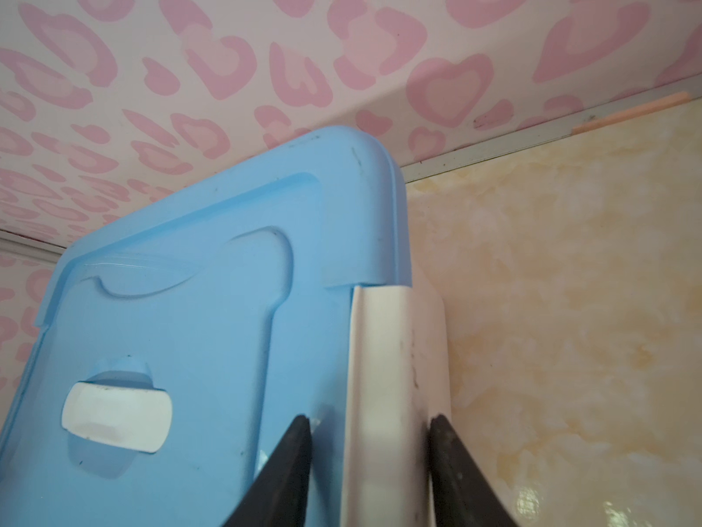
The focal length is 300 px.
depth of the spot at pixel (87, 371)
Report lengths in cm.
19.1 centimeters
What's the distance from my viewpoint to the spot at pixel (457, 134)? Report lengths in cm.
30.1 centimeters
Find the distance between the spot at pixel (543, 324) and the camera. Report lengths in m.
0.216 meters
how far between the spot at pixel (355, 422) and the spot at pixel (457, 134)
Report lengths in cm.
29.6 centimeters
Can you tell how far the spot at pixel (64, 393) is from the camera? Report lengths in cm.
20.1 centimeters
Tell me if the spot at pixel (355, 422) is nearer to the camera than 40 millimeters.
No
